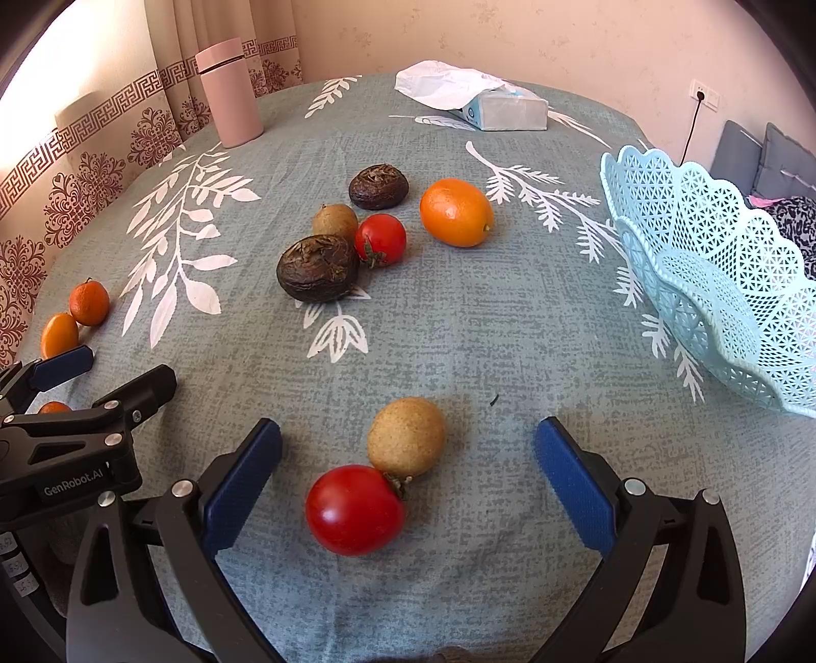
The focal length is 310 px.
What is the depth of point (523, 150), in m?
0.249
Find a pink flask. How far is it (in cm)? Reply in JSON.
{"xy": [230, 92], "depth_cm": 27.0}
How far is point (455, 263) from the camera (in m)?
0.161
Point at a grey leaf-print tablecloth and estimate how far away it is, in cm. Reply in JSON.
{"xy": [459, 332], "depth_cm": 13.4}
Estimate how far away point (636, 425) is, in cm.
10.5
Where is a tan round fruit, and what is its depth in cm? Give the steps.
Pixel: (407, 437)
Edge pixels: (379, 411), (434, 465)
Apparent span = √((434 - 379)² + (465 - 411)²) = 77 px
Actual span ≈ 2.5 cm
Distance = focal length × actual span / apparent span = 310 × 2.5 / 77 = 10.1 cm
